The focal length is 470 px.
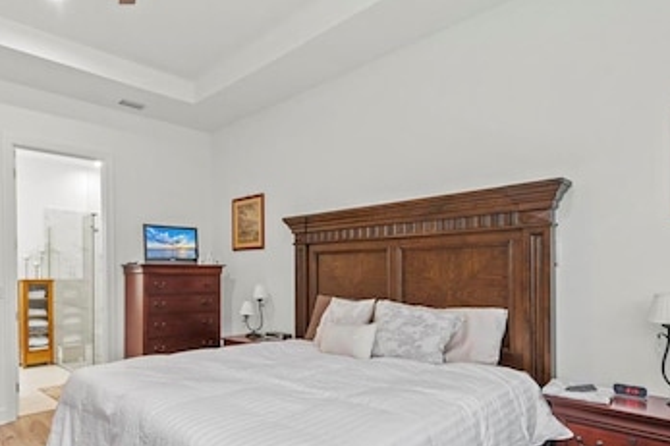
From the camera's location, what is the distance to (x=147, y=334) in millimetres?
4069

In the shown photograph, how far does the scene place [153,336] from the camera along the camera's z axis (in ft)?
13.5

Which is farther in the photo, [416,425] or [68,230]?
[68,230]

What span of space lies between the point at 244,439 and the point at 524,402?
1531 mm

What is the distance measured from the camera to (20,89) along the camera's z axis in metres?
3.85

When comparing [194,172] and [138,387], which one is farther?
[194,172]

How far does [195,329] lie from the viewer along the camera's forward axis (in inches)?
176

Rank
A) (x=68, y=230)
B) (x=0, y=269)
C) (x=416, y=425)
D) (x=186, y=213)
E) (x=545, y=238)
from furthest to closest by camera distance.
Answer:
(x=68, y=230), (x=186, y=213), (x=0, y=269), (x=545, y=238), (x=416, y=425)

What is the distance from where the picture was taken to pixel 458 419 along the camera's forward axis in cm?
191

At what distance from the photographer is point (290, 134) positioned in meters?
4.58

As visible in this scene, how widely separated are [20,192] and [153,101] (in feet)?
10.9

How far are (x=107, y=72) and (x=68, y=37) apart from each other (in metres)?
0.39

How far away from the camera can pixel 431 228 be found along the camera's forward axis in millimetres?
3392

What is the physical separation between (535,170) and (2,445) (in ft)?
13.4

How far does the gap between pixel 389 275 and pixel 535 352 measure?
3.55ft

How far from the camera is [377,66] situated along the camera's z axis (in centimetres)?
394

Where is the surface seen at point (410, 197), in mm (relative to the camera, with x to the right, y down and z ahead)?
(513, -160, 3661)

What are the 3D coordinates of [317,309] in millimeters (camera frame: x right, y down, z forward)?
(-167, 719, 3808)

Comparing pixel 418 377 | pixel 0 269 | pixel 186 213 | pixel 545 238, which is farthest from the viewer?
pixel 186 213

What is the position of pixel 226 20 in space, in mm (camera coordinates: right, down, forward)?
(-825, -1464, 3558)

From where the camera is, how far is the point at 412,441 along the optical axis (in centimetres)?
164

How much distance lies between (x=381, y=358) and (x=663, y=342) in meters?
1.40

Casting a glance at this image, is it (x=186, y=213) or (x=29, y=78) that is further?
(x=186, y=213)
